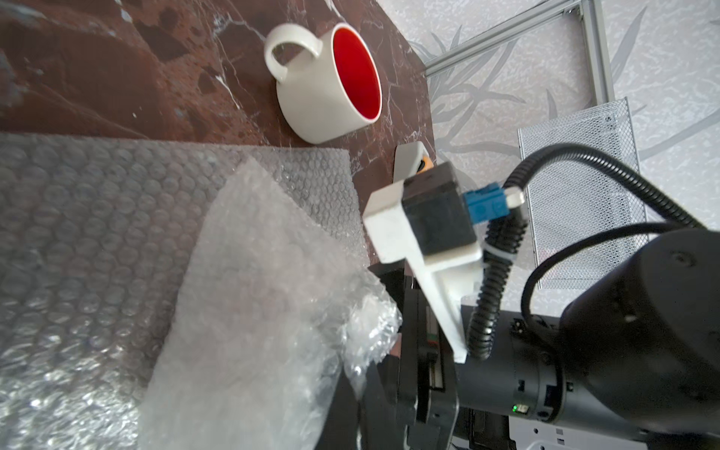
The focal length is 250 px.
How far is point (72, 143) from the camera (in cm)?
13.9
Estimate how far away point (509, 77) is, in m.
0.67
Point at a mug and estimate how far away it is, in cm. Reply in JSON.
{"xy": [328, 81], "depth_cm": 22.0}
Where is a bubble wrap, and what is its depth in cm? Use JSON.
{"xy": [106, 203], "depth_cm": 14.7}
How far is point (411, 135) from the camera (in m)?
0.57
